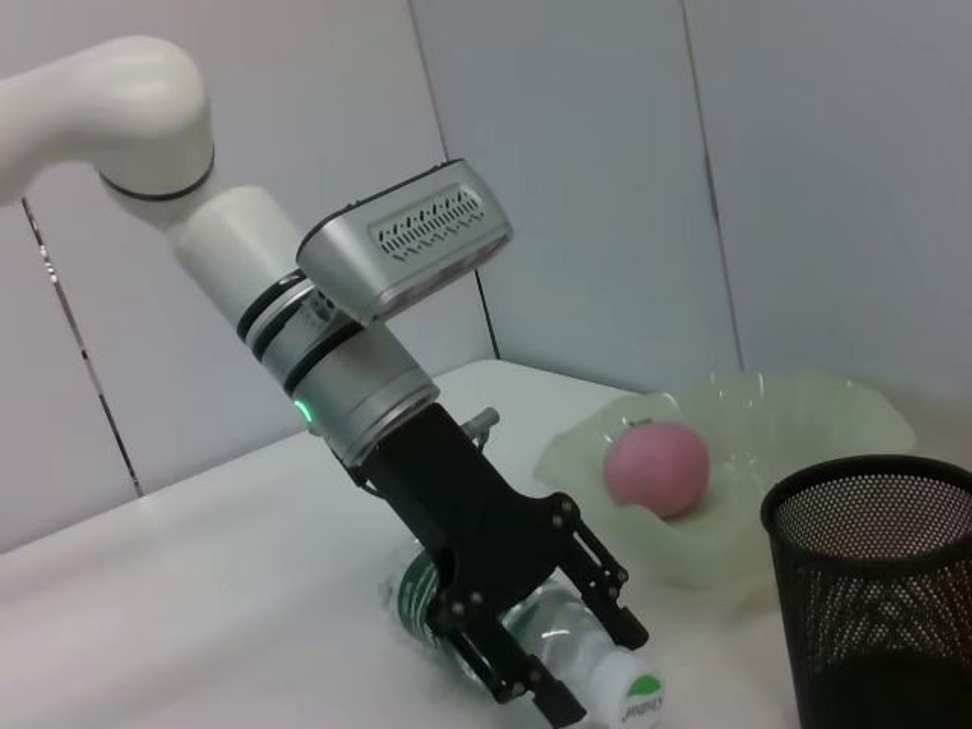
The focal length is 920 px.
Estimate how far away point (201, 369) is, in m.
0.896
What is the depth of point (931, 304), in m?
0.536
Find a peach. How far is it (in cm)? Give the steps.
Pixel: (656, 470)
Edge pixels: (608, 450), (709, 484)
Size in pixels = sqrt((709 - 608)^2 + (484 - 450)^2) = 107 px
Physical size: about 6.6 cm
Depth = focal length * physical size / size in pixels = 920 * 6.6 / 107 = 56.7 cm
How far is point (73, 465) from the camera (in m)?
0.851
